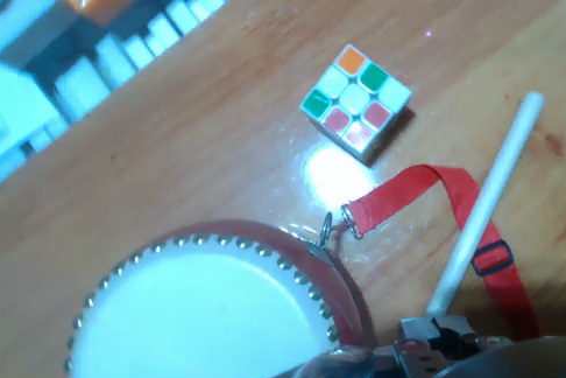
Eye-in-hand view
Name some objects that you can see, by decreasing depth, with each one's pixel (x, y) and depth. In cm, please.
- red strap: [504, 286]; 39.4 cm
- rubik's cube: [355, 102]; 35.5 cm

